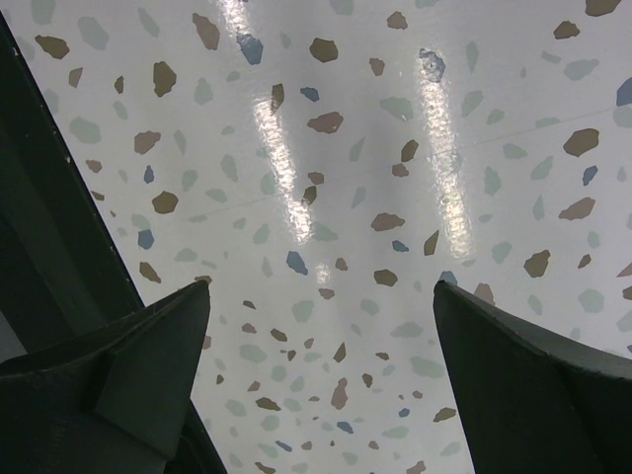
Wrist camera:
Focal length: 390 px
In this picture, how far from the camera is pixel (36, 108)? No need to be exact. -> 0.24 metres
In this picture, how far from the camera is pixel (8, 336)? No need to be exact. -> 0.31 metres
In this picture, how far from the camera is pixel (301, 22)? No need to be exact. -> 0.21 metres
